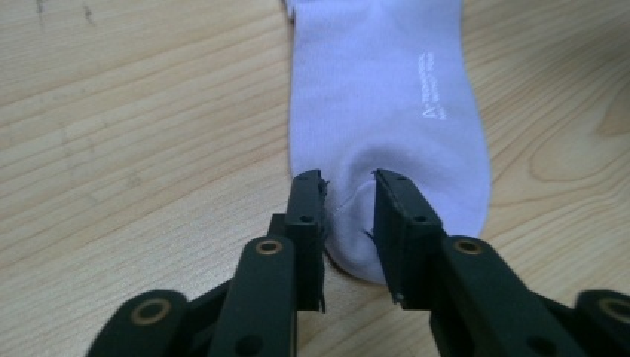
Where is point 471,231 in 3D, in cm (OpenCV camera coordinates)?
(4.9, 1.7, 10.1)

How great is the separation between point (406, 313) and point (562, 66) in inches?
5.74

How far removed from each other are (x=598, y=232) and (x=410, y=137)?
0.277ft

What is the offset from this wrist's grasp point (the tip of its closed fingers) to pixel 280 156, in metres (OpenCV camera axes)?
(-0.024, -0.016, 0.017)

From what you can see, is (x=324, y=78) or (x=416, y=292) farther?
(x=324, y=78)

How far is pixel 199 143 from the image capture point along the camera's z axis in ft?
0.432

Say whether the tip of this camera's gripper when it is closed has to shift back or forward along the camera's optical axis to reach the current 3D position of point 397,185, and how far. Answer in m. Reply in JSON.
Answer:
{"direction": "back", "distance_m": 0.028}

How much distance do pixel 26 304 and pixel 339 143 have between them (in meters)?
0.117

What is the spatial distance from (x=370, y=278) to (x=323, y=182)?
0.038 m

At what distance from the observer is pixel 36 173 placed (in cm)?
12.3

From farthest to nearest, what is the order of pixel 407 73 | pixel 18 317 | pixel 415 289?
pixel 407 73 → pixel 18 317 → pixel 415 289

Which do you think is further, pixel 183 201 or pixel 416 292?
pixel 183 201

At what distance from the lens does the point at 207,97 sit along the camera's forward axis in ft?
0.465

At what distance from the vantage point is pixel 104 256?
4.38 inches

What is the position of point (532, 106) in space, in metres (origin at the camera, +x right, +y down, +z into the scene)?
(0.100, -0.033, 0.147)

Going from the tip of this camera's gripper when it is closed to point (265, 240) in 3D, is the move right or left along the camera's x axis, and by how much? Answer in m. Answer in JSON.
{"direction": "left", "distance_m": 0.021}

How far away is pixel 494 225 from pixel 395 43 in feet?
0.298

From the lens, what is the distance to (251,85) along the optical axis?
0.145 metres

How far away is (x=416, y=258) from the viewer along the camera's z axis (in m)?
0.071

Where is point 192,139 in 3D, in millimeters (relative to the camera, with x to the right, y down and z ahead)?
(-51, -16, 132)

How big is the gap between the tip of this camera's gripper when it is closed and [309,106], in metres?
0.047

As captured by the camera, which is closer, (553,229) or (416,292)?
(416,292)

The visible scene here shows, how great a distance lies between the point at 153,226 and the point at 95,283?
0.025 meters

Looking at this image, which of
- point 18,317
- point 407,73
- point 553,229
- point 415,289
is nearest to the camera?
point 415,289

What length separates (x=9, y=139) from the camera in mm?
129

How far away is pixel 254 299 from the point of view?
0.182ft

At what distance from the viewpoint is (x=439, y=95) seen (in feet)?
0.460
